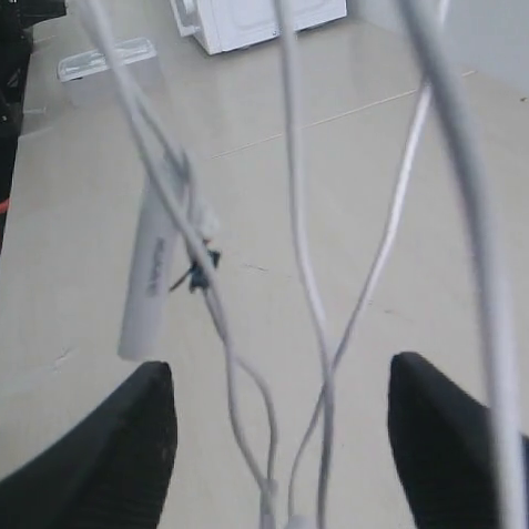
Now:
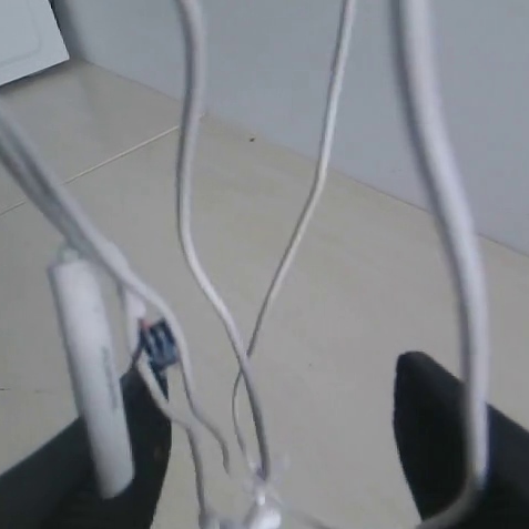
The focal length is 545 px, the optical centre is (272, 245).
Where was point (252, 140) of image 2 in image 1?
[523, 100]
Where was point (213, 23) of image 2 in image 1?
out of view
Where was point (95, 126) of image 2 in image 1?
[363, 75]
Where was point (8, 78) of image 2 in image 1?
[291, 28]
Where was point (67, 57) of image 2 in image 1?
[345, 13]
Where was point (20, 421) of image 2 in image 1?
[274, 295]
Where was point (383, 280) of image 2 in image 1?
out of view
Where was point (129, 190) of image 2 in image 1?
[387, 131]
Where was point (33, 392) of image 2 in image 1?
[286, 276]
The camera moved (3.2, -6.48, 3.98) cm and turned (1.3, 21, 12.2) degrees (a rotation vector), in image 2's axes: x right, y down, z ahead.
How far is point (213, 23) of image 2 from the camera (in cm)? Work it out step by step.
Same point in image 1: out of view, so can't triangulate
Depth by eye ≈ 69.9 cm
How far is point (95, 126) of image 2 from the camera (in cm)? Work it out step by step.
Same point in image 1: (363, 75)
Lens distortion: small
Without the rotation = (363, 75) rotated by (-1.3, -21, -12.2) degrees = (125, 92)
Disparity in y = 92 − 126 = -34 px
Pixels from centre = 92 − 245 = -153 px
Depth = (focal length × move down − pixels from centre × move ahead) / disparity = (545 × (-6.48) − (-153) × 3.98) / (-34) = (-3531.6 − (-608.94)) / (-34) = -2922.66 / (-34) = 86.0 cm
